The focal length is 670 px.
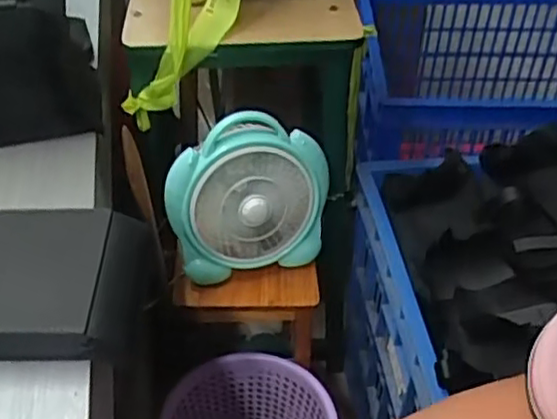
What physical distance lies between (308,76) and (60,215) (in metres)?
0.561

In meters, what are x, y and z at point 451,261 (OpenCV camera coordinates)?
(0.238, 0.074, 0.932)

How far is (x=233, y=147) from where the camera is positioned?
926 millimetres

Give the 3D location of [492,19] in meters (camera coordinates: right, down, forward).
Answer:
(0.555, -0.487, 1.835)

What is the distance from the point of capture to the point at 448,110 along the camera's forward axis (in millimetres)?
1307

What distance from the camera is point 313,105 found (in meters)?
1.173

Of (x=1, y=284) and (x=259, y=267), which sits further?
(x=259, y=267)

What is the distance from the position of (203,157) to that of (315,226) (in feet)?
0.708

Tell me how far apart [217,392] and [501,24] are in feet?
4.195

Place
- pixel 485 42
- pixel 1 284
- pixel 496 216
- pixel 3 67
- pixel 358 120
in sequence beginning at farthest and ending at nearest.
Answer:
pixel 485 42 → pixel 358 120 → pixel 496 216 → pixel 3 67 → pixel 1 284

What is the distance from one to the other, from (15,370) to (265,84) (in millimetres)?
693

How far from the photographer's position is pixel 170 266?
103.0cm

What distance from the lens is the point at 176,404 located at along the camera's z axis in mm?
1062

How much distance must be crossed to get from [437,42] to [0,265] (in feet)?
5.070

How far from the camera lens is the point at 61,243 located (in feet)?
1.927

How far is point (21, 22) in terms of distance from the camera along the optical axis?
0.676 metres

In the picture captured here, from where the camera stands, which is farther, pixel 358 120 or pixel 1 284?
pixel 358 120

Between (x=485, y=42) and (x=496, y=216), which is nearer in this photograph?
(x=496, y=216)

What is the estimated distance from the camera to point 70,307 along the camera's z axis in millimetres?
529

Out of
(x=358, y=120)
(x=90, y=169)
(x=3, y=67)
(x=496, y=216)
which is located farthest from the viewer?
(x=358, y=120)

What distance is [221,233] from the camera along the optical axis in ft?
3.346

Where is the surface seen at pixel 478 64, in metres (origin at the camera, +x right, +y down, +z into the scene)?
(0.537, -0.384, 1.886)

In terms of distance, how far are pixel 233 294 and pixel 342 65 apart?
1.301ft
